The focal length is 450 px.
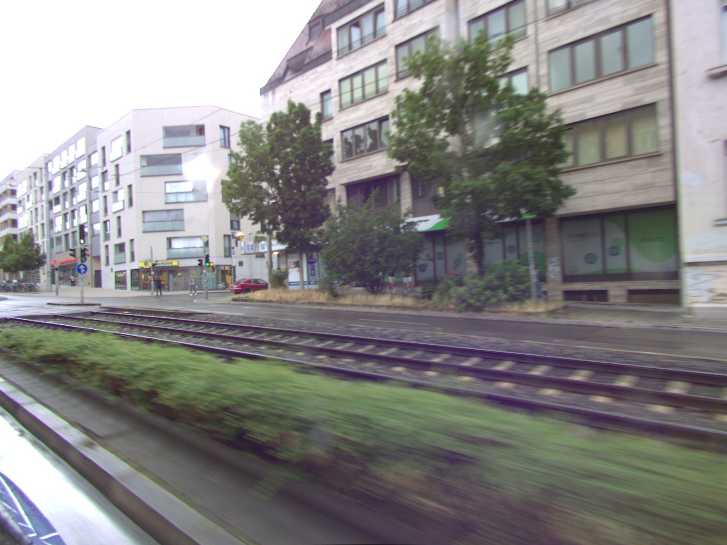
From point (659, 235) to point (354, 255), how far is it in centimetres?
1216

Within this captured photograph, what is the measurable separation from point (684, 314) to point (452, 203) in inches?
318

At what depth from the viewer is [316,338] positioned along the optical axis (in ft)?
37.9

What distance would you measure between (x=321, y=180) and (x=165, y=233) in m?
30.4

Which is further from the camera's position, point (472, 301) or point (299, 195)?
point (299, 195)

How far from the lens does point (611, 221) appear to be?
1846 cm

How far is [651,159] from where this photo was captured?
16.3m

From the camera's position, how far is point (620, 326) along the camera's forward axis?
42.8 ft

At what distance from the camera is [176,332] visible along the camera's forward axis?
43.3 ft

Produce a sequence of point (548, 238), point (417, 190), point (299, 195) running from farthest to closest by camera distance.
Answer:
point (417, 190), point (299, 195), point (548, 238)

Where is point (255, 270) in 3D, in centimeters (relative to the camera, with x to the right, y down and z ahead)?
(-1211, -20, 5106)

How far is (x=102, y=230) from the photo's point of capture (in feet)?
181

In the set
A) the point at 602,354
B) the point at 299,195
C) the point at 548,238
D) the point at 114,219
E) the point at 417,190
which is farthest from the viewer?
the point at 114,219

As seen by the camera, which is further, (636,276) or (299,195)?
(299,195)

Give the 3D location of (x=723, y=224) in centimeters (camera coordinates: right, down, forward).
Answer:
(1038, -135, 1289)

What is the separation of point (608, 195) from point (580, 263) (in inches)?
127

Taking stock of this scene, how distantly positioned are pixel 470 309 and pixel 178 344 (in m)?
10.3

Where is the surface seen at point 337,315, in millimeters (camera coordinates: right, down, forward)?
(-990, 1631, 17667)

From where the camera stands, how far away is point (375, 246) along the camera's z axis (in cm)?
1954

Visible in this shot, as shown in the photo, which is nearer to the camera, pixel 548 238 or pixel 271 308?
pixel 548 238

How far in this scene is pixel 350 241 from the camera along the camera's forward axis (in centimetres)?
2038

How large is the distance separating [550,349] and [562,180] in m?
10.9

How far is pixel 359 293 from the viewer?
23.9 m
